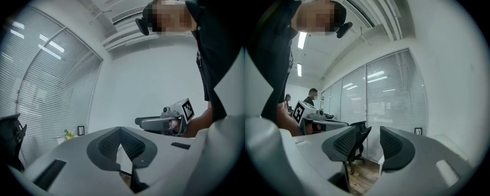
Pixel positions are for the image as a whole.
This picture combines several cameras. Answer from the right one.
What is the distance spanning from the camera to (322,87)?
13.104 feet

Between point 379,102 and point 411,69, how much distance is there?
87.8 centimetres

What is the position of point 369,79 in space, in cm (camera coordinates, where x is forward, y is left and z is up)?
(134.5, -5.4, 42.2)

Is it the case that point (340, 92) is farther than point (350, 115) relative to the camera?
Yes

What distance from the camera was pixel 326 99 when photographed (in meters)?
3.118

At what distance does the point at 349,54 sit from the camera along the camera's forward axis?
214.3 cm

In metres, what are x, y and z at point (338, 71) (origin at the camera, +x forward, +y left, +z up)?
(2.464, 1.390, 1.249)

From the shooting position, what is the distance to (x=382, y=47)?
1.207 metres

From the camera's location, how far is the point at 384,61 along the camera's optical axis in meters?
1.176

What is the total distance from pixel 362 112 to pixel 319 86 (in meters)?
4.686

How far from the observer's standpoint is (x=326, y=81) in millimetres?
3504

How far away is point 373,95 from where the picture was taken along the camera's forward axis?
4.057 ft

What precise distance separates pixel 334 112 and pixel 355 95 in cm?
149.0

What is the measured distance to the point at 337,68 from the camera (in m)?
2.661

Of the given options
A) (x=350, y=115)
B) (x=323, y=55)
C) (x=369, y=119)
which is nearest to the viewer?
(x=369, y=119)

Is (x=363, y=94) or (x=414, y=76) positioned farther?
(x=363, y=94)

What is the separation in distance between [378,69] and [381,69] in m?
0.079

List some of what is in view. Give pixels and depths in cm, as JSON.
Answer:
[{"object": "chair", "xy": [358, 142], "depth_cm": 81.3}]
